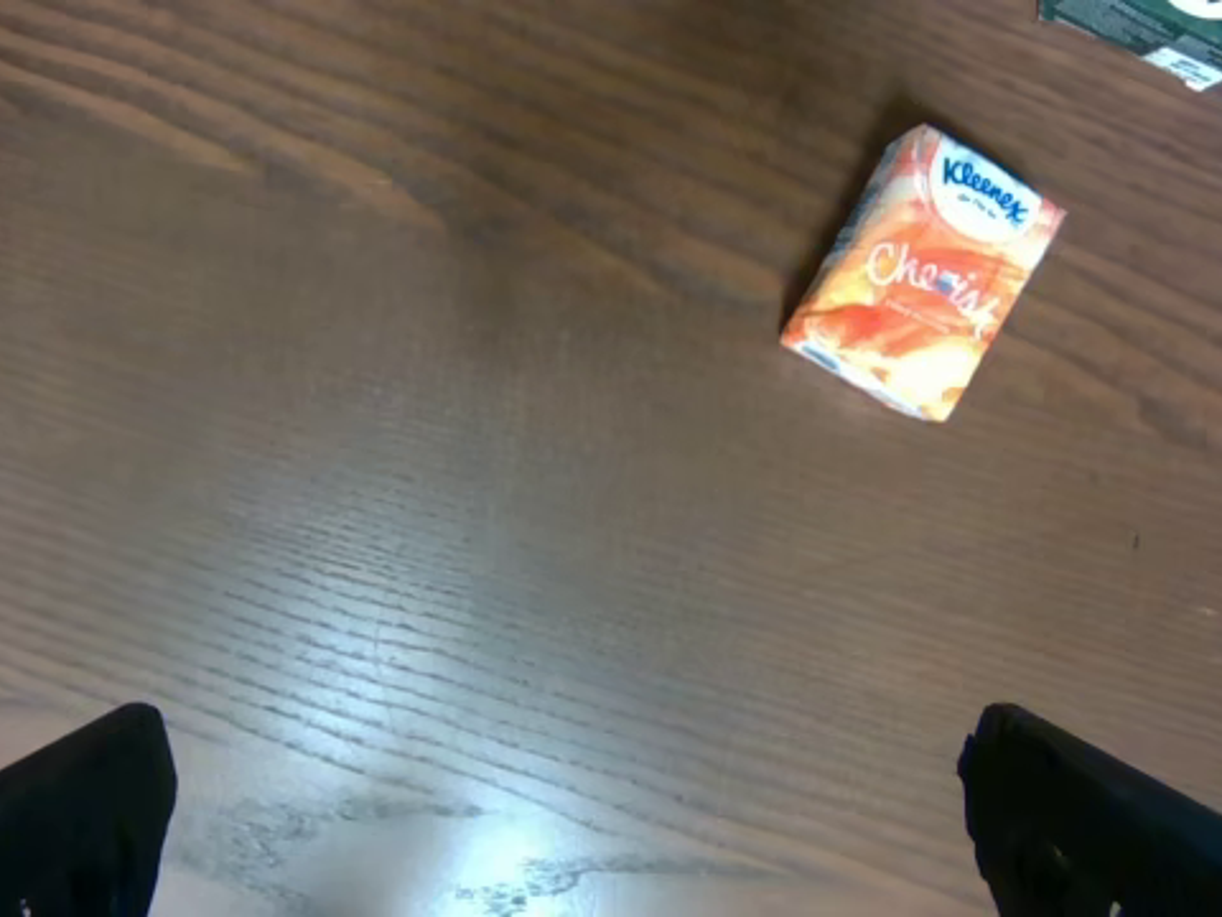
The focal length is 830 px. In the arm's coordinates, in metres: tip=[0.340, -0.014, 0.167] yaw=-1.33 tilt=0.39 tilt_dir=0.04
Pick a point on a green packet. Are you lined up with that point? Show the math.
Green packet: at (1202, 39)
Spot straight below the gripper: (512, 526)
Gap right in the image: about 0.207 m
Gap up in the image: about 0.152 m
Image right, in the arm's axes = (cos(yaw), sin(yaw)) = (cos(-1.33), sin(-1.33)) = (0.238, -0.971)
Image up, in the arm's axes = (-sin(yaw), cos(yaw)) = (0.971, 0.238)
Move = gap right * image right + gap up * image up = 0.207 * (0.238, -0.971) + 0.152 * (0.971, 0.238) = (0.197, -0.165) m
New position = tip + move = (0.340, -0.014) + (0.197, -0.165) = (0.537, -0.179) m
Distance to move = sqrt(0.197^2 + (-0.165)^2) = 0.257 m
Lined up (within 0.02 m)? 0.257 >= 0.02, so no
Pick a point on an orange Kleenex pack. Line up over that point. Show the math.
Orange Kleenex pack: at (948, 233)
Spot straight below the gripper: (512, 526)
Gap right in the image: about 0.125 m
Gap up in the image: about 0.091 m
Image right, in the arm's axes = (cos(yaw), sin(yaw)) = (cos(-1.33), sin(-1.33)) = (0.238, -0.971)
Image up, in the arm's axes = (-sin(yaw), cos(yaw)) = (0.971, 0.238)
Move = gap right * image right + gap up * image up = 0.125 * (0.238, -0.971) + 0.091 * (0.971, 0.238) = (0.118, -0.100) m
New position = tip + move = (0.340, -0.014) + (0.118, -0.100) = (0.458, -0.114) m
Distance to move = sqrt(0.118^2 + (-0.100)^2) = 0.155 m
Lined up before the move (within 0.02 m)? 0.155 >= 0.02, so no
